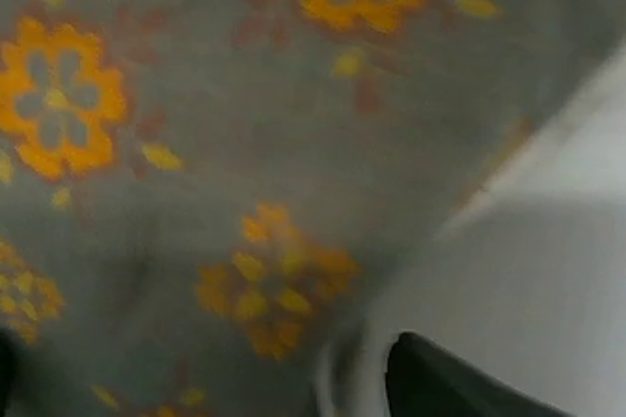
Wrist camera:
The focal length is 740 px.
**Question:** Lateral offset direction of the spot near (68, 101) relative to the TCP: left or right?
**Answer:** left

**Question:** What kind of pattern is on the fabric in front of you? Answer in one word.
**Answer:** Floral

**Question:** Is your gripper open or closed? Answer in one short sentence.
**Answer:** It looks open, with dark tips set well apart at the bottom of the view.

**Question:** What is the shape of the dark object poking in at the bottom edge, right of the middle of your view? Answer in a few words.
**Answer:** A tapered, rounded tip

